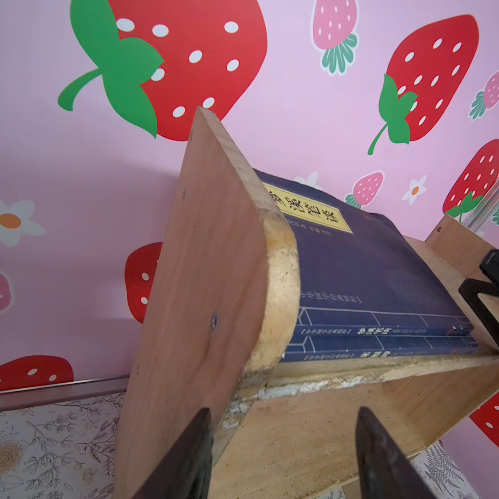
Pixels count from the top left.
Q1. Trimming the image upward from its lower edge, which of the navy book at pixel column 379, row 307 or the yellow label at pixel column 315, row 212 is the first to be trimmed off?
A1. the navy book

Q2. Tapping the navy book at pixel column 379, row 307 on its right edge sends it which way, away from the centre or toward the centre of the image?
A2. toward the centre

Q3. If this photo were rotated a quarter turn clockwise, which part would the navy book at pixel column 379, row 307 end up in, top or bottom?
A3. bottom

